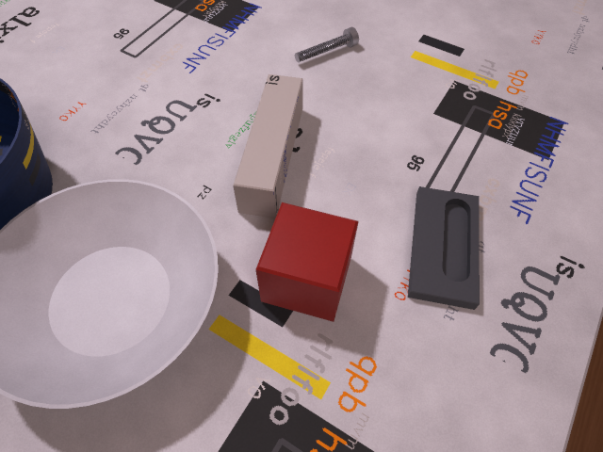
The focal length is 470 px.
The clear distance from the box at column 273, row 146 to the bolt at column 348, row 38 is 47 mm.
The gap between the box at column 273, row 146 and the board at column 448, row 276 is 89 mm.
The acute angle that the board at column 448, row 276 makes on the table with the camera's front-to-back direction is 11 degrees.
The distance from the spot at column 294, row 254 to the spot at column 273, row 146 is 88 mm.
